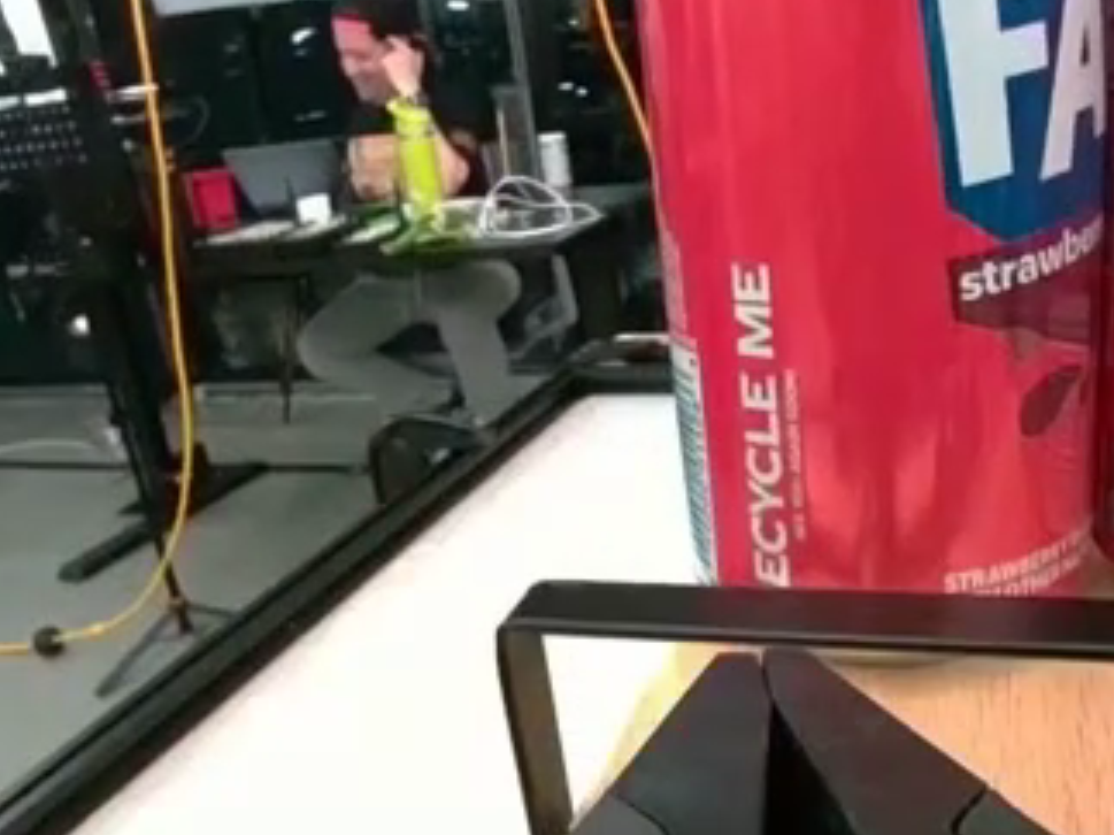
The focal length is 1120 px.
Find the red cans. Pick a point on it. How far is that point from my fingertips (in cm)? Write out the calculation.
Where the fingertips would meet: pixel (748, 696), depth: about 11.0 cm
Red cans: pixel (894, 215), depth: about 14.7 cm
Ahead = object depth - fingertip depth = 14.7 - 11.0 = 3.7 cm
Right of the fingertips: about 2.3 cm
Down from the fingertips: about -5.7 cm
Straight-line distance = sqrt(ahead^2 + right^2 + down^2) = sqrt(3.7^2 + 2.3^2 + (-5.7)^2) = 7.2 cm
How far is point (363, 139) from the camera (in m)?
2.566
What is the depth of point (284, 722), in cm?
45.2
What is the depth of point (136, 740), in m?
0.435
